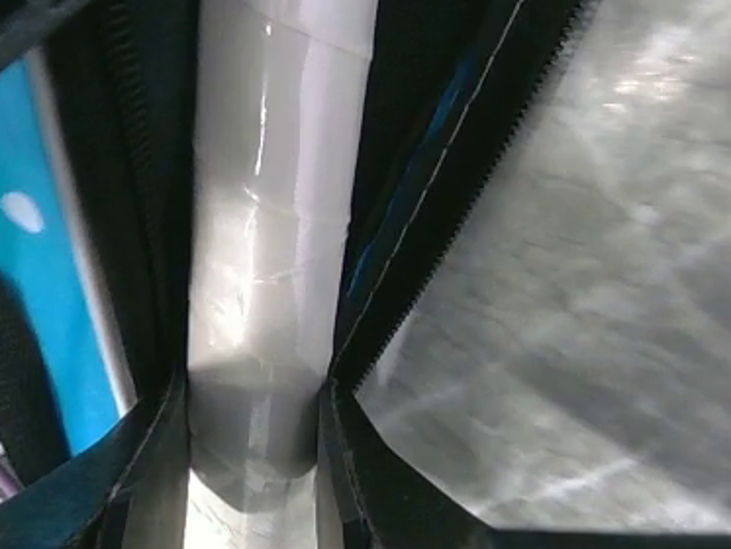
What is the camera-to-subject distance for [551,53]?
5.33 inches

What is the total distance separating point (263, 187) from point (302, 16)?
25 millimetres

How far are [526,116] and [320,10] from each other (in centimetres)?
5.0

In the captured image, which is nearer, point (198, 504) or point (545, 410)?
point (198, 504)

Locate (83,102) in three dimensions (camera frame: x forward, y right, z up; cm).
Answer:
(11.5, -4.3, 2.6)

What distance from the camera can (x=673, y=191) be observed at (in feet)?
0.43

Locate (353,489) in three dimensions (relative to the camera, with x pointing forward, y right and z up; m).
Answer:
(0.088, -0.001, -0.025)

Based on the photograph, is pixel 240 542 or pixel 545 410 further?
pixel 545 410

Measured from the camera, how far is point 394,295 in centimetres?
17.2

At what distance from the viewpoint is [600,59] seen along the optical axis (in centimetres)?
13.1

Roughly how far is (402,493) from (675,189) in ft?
0.24

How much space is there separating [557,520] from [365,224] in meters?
0.08

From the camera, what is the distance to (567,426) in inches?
6.35

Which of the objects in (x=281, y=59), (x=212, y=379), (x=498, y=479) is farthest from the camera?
(x=498, y=479)

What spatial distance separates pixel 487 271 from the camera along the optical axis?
15.9 centimetres

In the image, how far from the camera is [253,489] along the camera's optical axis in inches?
5.42

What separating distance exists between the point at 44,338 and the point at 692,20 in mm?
140

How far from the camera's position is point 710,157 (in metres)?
0.13

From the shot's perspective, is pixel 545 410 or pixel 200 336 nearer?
pixel 200 336

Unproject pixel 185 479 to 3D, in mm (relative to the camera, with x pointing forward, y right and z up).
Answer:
(128, -31, -35)

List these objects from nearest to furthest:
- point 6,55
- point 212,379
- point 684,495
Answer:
1. point 6,55
2. point 212,379
3. point 684,495

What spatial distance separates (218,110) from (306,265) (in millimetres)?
28

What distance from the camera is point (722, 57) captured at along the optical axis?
0.12 m
